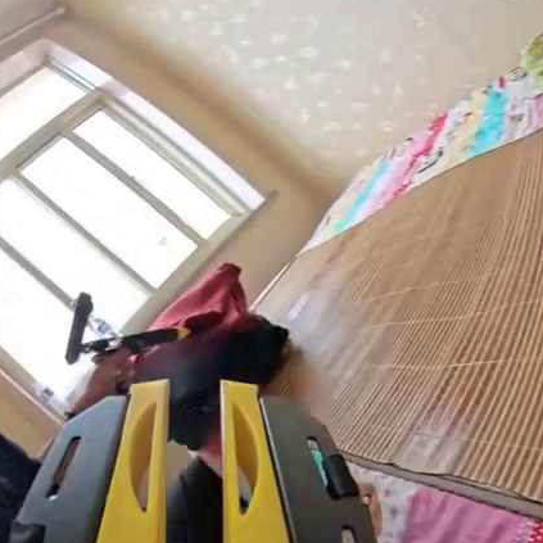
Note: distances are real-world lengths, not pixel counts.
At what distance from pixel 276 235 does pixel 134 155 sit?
136.6 cm

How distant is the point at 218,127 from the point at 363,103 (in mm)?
1215

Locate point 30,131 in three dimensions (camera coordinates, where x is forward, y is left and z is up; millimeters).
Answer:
(2647, 1952, 1386)

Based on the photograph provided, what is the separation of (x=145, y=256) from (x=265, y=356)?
2.04 meters

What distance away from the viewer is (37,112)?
2715mm

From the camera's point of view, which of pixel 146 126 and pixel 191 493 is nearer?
pixel 191 493

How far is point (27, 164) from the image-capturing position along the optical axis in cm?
259.3

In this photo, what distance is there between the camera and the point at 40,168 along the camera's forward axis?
262.4 centimetres

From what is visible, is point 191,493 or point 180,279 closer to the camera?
point 191,493

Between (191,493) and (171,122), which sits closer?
(191,493)

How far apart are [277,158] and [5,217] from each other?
2.25m

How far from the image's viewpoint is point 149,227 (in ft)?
9.16

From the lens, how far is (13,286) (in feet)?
7.64

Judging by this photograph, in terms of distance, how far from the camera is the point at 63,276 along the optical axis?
2.48 m

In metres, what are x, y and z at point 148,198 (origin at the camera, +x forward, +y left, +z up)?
(2.835, 0.959, 0.630)

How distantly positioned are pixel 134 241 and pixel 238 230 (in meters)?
0.81

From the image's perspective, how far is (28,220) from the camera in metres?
2.50

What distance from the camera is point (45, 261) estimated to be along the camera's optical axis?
97.06 inches

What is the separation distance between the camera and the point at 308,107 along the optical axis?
8.170 ft

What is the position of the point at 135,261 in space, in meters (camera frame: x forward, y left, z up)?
(2.687, 1.040, 0.115)

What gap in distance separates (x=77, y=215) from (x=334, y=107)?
2039mm
